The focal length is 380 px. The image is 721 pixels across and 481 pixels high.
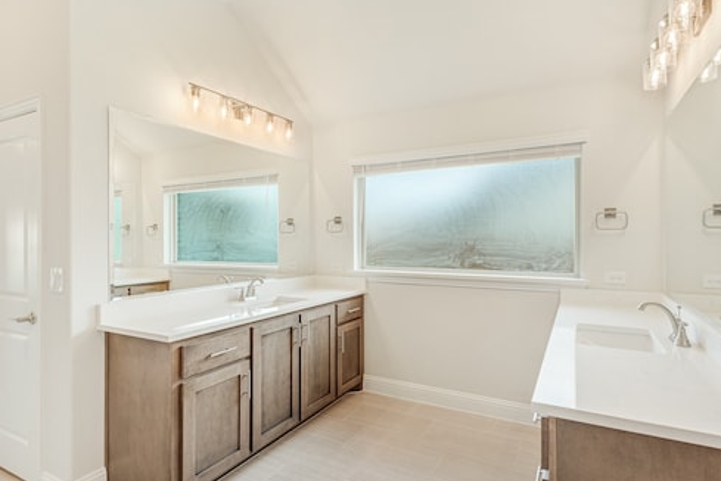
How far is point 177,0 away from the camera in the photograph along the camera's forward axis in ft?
8.63

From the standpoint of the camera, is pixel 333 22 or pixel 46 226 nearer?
pixel 46 226

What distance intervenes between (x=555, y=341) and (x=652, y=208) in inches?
55.6

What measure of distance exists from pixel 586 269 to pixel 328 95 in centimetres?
254

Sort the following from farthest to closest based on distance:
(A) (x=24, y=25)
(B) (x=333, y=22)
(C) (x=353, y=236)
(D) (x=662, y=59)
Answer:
(C) (x=353, y=236) > (B) (x=333, y=22) > (A) (x=24, y=25) > (D) (x=662, y=59)

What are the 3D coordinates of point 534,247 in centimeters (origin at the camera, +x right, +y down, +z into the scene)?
(136, 5, 288)

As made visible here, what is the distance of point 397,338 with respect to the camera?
11.0ft

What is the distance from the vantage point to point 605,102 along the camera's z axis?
2.53 m

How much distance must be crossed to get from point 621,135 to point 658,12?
2.36ft

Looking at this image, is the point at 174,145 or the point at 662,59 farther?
the point at 174,145

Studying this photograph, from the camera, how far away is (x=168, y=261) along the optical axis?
269 cm

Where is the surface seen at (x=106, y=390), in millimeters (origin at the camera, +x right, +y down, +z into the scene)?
(-1359, 809, 2195)

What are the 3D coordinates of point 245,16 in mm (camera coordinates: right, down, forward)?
(-875, -1735, 3039)

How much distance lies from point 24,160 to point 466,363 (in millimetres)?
3181

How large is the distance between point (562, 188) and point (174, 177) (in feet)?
9.12

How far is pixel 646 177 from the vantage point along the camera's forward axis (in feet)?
7.87

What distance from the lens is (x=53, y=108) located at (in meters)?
2.14

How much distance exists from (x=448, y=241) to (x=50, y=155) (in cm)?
267

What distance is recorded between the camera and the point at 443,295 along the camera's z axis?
3141mm

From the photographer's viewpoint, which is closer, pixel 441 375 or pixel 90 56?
pixel 90 56

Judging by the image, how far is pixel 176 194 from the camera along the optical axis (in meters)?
2.77

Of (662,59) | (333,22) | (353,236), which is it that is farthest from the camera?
(353,236)

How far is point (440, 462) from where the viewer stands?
92.5 inches
